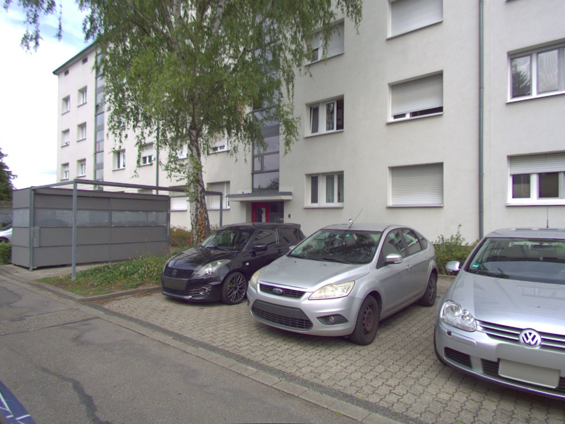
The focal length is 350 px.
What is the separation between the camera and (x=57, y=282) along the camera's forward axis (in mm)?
7756

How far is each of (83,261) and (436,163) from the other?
37.3 feet

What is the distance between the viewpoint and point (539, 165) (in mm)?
9568

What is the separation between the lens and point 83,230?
10.8 m

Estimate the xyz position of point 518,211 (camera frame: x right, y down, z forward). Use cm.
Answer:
(634, 0, 962)

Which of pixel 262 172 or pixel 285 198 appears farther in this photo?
pixel 262 172

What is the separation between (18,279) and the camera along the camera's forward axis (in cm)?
874

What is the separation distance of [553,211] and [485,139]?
2501 mm

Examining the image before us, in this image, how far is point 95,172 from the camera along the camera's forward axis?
26.1 meters

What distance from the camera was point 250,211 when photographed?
16253 mm

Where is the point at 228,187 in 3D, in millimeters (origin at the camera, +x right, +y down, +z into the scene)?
(-2630, -1156, 17088)

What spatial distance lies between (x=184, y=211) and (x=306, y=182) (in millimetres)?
8119

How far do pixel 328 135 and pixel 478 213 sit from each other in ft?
18.7

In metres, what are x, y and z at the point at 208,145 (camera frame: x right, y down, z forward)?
(-2.88, -2.48, 13.52)

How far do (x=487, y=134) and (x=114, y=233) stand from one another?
38.6 feet

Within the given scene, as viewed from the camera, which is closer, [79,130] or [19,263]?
[19,263]

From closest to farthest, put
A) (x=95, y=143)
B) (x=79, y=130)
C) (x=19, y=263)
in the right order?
(x=19, y=263), (x=95, y=143), (x=79, y=130)

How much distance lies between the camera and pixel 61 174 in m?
30.0

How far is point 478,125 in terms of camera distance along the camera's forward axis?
10.2 m

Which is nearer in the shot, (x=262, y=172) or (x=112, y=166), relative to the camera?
(x=262, y=172)

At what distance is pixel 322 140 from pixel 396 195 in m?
3.44

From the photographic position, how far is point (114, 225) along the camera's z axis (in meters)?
11.5

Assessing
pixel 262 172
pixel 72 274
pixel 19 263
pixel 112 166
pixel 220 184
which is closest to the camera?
pixel 72 274
